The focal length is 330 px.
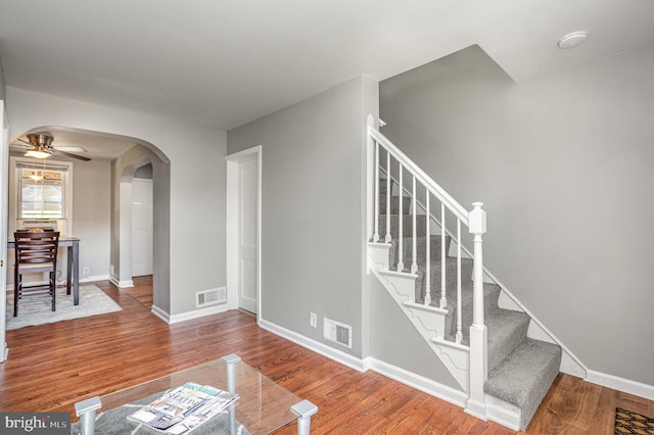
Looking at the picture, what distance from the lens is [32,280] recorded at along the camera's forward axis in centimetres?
565

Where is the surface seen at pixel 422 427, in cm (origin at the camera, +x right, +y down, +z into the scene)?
(57, 124, 193)

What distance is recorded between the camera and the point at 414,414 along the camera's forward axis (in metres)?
2.07

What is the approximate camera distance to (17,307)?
4.11 meters

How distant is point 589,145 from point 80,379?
167 inches

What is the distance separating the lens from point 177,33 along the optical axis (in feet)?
6.84

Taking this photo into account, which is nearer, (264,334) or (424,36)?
(424,36)

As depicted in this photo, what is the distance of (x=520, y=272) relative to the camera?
2785mm

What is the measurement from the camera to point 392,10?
1.86m

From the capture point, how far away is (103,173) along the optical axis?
6.42 meters

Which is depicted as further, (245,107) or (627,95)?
(245,107)

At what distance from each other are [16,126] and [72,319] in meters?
2.35

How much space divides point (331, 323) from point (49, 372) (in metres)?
2.32

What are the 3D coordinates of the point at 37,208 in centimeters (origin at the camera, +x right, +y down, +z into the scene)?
(-511, -15, 576)

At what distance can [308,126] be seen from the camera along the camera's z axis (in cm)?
316

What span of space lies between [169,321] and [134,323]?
432 millimetres

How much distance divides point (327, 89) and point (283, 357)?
245 cm

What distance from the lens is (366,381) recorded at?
2.49 m

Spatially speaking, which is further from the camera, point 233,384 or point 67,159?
point 67,159

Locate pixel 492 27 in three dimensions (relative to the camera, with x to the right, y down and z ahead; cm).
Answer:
(100, -116, 198)

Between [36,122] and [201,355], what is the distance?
2650 mm

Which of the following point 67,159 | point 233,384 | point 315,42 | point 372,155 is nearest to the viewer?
point 233,384

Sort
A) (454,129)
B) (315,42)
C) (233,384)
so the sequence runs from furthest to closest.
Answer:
(454,129) > (315,42) > (233,384)
